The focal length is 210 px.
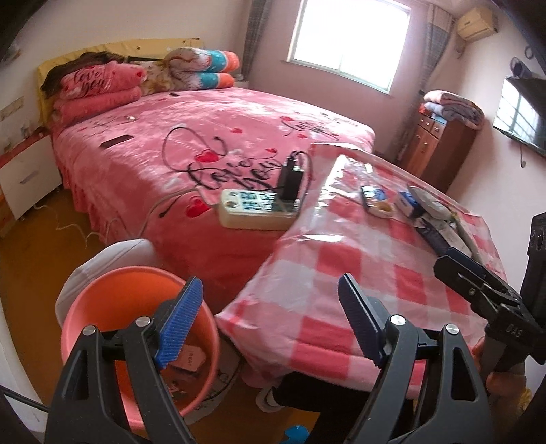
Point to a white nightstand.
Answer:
(24, 174)

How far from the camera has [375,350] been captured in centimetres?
6.3

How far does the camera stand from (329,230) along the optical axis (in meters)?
0.272

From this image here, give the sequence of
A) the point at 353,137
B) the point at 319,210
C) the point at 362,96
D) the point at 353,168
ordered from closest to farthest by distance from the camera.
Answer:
1. the point at 319,210
2. the point at 353,168
3. the point at 353,137
4. the point at 362,96

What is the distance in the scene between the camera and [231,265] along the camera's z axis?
35.8 cm

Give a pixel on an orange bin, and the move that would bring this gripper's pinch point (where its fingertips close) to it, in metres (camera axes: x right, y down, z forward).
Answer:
(102, 307), offset (-0.240, 0.087, 0.081)

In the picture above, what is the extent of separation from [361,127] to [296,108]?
508 mm

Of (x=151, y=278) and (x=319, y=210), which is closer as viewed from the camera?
(x=151, y=278)

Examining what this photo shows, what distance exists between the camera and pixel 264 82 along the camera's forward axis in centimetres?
248.2

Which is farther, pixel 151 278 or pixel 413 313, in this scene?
pixel 151 278

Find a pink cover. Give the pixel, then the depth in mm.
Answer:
(205,137), 696 mm

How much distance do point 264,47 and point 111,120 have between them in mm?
2473

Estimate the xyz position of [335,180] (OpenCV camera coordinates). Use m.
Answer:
(0.121, -0.078, 0.369)

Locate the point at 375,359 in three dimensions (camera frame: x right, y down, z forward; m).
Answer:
(0.041, 0.053, 0.061)

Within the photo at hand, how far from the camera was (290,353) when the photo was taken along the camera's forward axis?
15.5 centimetres

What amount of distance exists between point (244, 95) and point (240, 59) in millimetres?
1519

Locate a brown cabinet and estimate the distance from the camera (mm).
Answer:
(440, 143), 1152 mm

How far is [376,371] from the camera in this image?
0.143 m

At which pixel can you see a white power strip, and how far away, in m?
[256, 208], 0.374 m

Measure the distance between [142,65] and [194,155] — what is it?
141.9cm

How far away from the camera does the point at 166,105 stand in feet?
3.318

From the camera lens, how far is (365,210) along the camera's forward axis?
12.76 inches
